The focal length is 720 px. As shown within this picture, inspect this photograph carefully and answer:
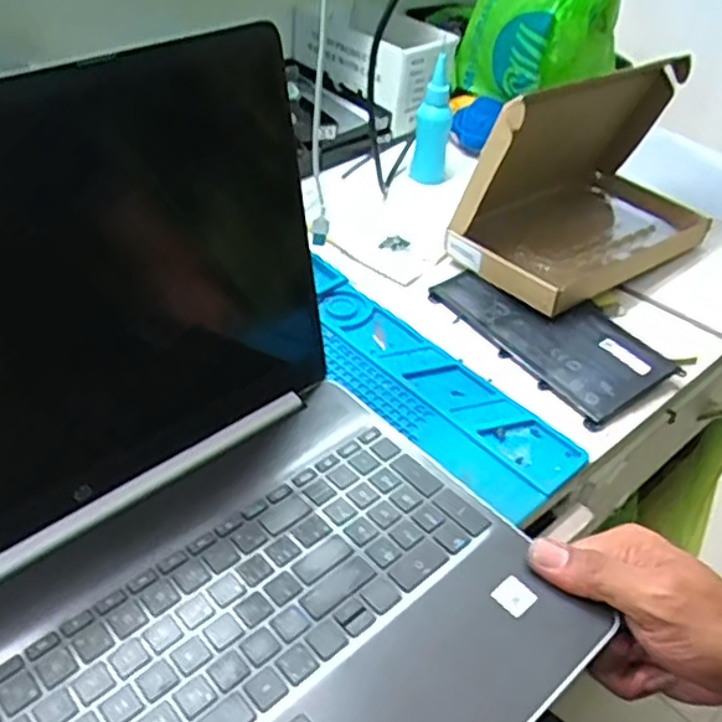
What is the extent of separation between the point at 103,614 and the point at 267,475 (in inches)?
5.76

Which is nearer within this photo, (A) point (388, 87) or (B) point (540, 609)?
(B) point (540, 609)

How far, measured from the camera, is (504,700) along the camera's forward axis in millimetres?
345

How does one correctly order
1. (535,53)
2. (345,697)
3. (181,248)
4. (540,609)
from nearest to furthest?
(345,697)
(540,609)
(181,248)
(535,53)

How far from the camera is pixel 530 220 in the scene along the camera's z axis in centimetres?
70.6

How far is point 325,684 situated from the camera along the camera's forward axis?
34.5cm

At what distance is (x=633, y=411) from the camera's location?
1.659 ft

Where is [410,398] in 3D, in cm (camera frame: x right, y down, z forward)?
(3.5, 2.7, 51.2)

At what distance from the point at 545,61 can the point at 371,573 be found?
62.3 cm

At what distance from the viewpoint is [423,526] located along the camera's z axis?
0.417 meters

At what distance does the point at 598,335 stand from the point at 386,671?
1.035ft

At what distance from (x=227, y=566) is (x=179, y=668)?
0.058 meters

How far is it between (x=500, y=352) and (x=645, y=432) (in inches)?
4.71

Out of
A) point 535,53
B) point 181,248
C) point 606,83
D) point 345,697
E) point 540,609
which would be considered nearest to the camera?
point 345,697

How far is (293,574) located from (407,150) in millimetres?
515

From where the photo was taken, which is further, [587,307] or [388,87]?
[388,87]

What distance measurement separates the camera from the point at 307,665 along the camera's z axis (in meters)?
0.353

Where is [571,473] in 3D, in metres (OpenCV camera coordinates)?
(0.137, 0.073, 0.472)

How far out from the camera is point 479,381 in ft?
1.728

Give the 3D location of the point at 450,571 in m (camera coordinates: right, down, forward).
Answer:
(0.049, 0.114, 0.393)

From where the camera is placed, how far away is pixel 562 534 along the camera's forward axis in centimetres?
46.7

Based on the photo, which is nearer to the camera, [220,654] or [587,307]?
[220,654]

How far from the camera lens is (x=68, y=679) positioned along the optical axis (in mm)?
343
